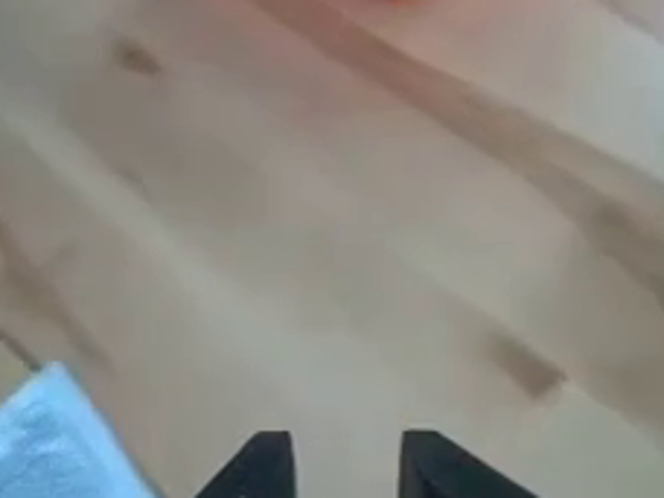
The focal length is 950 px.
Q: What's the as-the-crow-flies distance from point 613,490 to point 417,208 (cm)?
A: around 8.4 cm
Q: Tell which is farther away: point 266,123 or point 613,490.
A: point 266,123
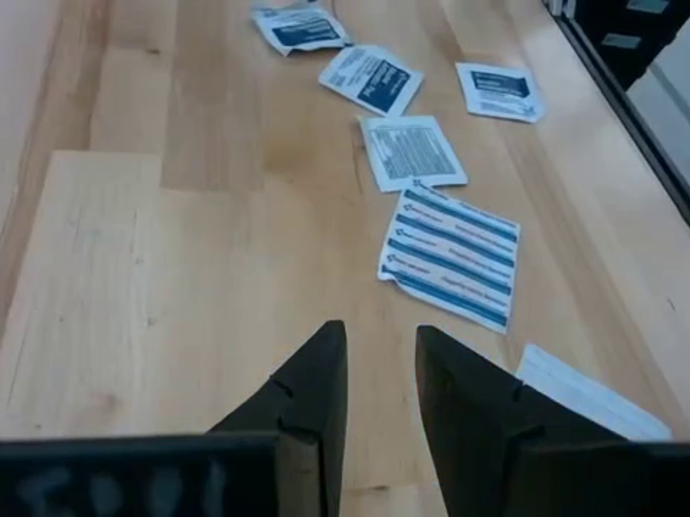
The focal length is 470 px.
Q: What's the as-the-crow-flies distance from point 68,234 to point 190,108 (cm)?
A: around 8.6 cm
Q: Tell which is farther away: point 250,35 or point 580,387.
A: point 250,35
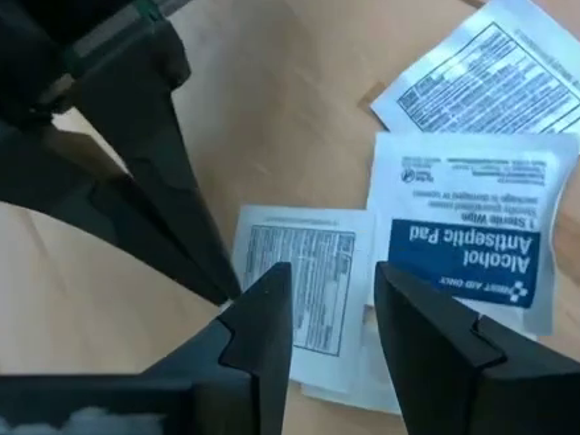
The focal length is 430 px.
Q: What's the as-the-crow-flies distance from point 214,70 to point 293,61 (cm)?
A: around 3.5 cm
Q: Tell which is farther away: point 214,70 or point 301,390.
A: point 214,70
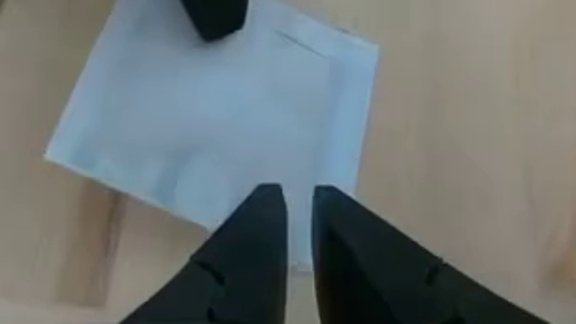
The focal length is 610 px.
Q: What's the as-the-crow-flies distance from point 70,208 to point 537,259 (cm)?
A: around 10.0 cm
